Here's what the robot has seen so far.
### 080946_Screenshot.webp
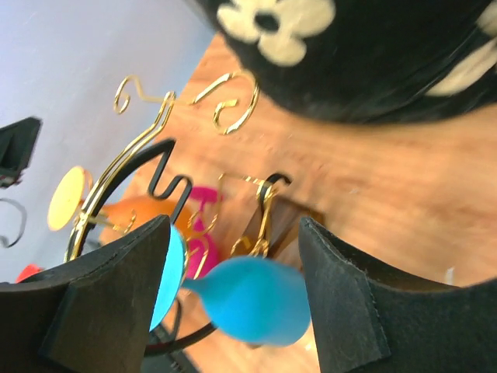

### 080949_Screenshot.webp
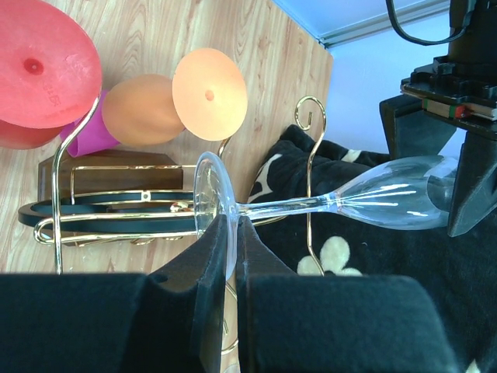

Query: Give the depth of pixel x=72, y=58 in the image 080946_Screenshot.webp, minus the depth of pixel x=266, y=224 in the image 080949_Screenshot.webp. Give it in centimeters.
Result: 16.9 cm
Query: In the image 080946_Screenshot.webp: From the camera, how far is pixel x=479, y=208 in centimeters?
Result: 33.7 cm
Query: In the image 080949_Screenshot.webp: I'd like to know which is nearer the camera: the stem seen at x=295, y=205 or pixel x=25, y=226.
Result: the stem seen at x=295, y=205
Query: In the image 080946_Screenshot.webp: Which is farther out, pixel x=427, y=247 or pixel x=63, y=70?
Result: pixel x=63, y=70
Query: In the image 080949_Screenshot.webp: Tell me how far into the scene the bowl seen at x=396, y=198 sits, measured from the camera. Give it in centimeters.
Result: 19.2 cm
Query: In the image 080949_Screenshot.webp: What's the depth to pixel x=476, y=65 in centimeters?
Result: 18.1 cm
